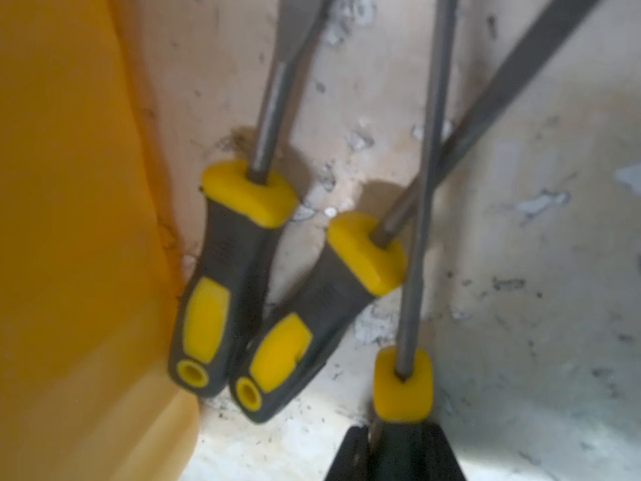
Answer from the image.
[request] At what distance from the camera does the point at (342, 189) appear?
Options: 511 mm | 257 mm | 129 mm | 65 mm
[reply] 65 mm
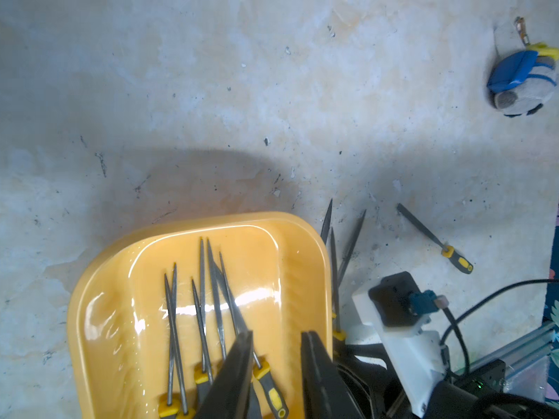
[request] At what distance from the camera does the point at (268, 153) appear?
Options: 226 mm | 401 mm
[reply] 226 mm
